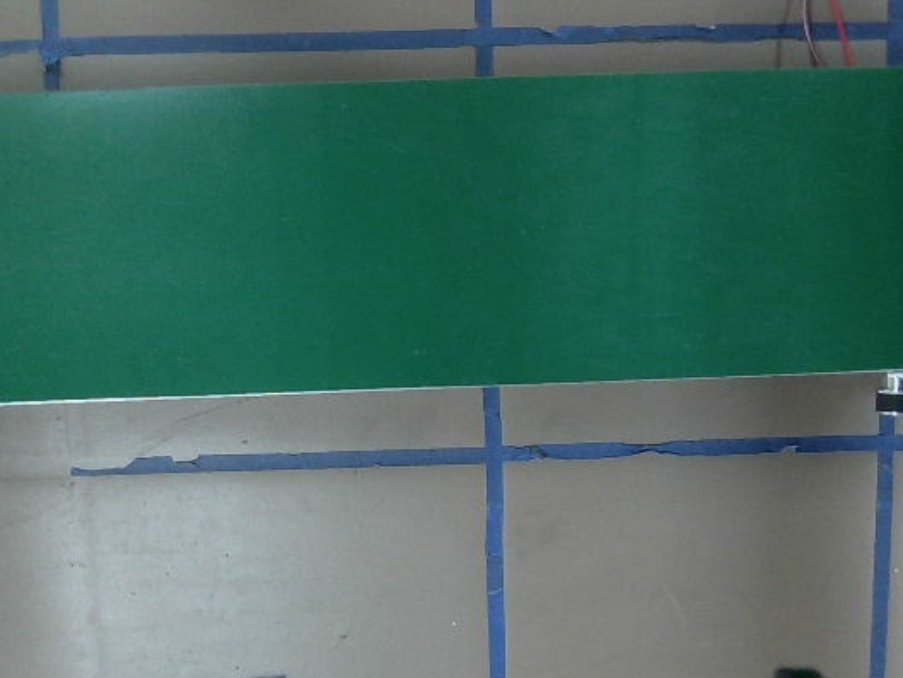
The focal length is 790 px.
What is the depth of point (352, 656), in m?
0.488
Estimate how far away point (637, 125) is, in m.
0.390
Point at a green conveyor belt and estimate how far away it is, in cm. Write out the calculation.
Position in the image: (697, 224)
Edges: (458, 80), (469, 382)
Apparent size = √((469 − 458)² + (382 − 80)²) = 302 px
True size ≈ 14.7 cm
Depth = focal length × true size / apparent size = 790 × 14.7 / 302 = 38.5 cm
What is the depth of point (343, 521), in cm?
47.8
